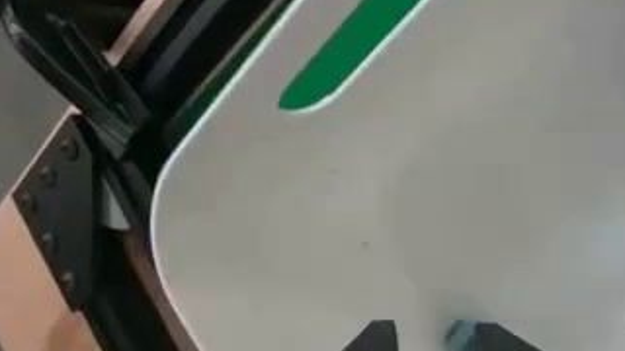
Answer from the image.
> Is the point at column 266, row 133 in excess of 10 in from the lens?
no
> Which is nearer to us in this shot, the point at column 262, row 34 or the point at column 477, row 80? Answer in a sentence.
Pretty sure it's the point at column 477, row 80.
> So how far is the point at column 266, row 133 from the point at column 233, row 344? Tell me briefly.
Just about 1.9 in.
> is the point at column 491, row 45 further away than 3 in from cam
yes
